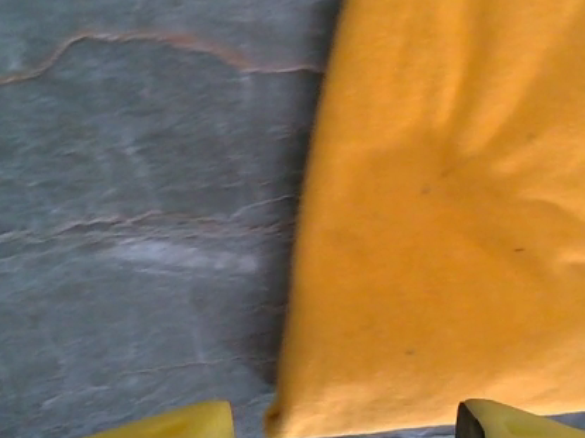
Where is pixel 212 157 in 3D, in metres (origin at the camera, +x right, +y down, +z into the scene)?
(-0.019, -0.015, 0.135)

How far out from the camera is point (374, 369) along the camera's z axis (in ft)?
0.476

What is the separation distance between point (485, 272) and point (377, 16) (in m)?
0.079

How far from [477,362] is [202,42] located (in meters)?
0.112

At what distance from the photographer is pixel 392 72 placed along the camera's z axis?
130 mm

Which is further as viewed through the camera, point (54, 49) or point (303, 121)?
point (303, 121)

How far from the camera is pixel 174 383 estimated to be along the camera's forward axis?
0.153m

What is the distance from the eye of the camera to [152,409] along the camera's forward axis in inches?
6.04

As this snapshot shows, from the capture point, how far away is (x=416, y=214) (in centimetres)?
14.8

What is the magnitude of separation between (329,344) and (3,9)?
0.335ft

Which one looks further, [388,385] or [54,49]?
[388,385]

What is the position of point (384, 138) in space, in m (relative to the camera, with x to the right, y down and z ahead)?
(0.023, -0.020, 0.137)

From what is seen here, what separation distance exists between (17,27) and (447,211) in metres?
0.110

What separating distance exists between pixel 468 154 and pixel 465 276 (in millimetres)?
35

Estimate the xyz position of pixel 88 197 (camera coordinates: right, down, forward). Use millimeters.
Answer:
(-46, -5, 129)

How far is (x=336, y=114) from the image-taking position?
0.429 feet

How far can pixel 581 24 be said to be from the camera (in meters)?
0.141

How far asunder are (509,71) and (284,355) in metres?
0.094

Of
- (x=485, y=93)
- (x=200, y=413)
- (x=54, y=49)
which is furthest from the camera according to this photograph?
(x=485, y=93)

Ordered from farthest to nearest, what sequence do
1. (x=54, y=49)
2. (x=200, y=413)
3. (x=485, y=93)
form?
(x=485, y=93)
(x=54, y=49)
(x=200, y=413)

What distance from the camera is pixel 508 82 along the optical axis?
0.140 meters

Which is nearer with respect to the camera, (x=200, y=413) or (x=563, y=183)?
(x=200, y=413)

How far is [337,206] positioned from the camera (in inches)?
5.46
